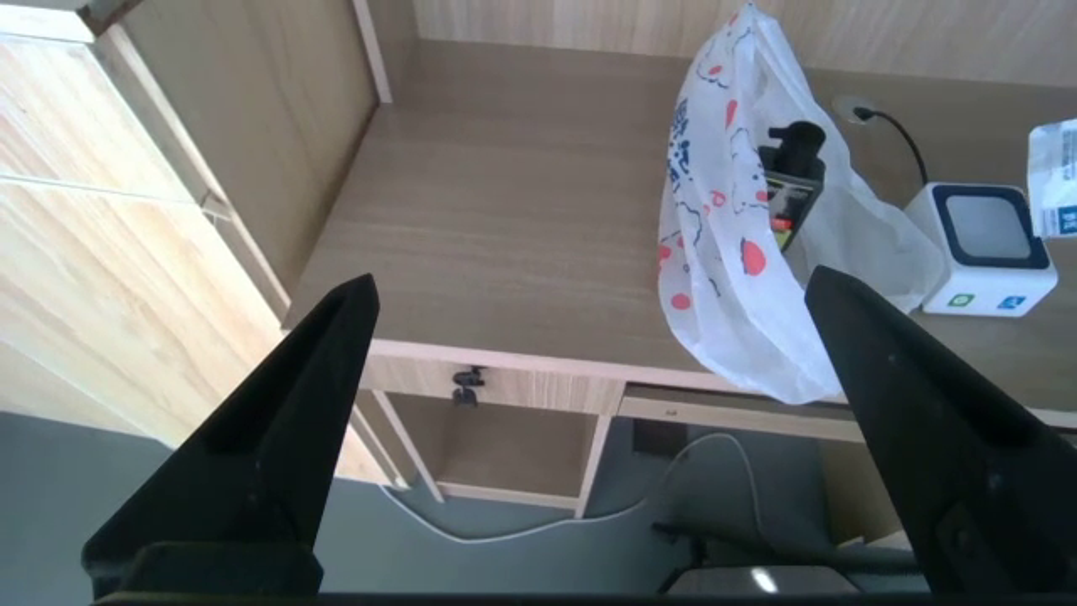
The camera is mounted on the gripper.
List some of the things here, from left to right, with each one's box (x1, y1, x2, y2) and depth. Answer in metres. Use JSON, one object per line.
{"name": "light wooden cabinet", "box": [0, 0, 414, 486], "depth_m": 0.391}
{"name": "white plastic bag", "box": [658, 3, 942, 404], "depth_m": 0.433}
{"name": "white square device", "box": [905, 183, 1058, 316], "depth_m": 0.460}

